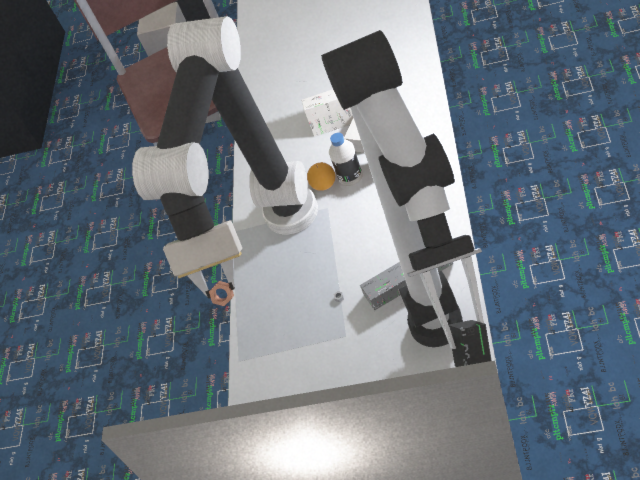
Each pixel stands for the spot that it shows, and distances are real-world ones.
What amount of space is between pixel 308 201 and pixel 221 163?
1.50 m

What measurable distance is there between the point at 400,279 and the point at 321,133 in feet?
1.73

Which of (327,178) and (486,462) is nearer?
(486,462)

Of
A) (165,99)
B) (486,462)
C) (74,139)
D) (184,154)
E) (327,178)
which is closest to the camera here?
(486,462)

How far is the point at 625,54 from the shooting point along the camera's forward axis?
10.988 feet

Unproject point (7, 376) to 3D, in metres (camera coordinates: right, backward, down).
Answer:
(-1.071, -3.191, 0.468)

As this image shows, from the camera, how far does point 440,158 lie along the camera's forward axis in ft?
4.41

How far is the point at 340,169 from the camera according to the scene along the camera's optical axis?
6.924 ft

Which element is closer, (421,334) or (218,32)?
(218,32)

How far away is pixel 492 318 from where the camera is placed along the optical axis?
9.281ft

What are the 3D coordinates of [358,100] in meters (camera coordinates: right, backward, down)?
(0.053, -1.278, -0.191)

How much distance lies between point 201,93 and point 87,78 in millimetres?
2618

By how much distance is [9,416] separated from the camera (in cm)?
308.4

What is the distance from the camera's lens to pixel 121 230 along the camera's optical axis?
347.6 cm

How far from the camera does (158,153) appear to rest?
64.54 inches

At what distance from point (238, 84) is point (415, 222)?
0.47 meters

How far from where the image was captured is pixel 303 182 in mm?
2068

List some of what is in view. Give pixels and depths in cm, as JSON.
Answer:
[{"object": "bottle", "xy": [344, 160], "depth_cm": 208.5}]
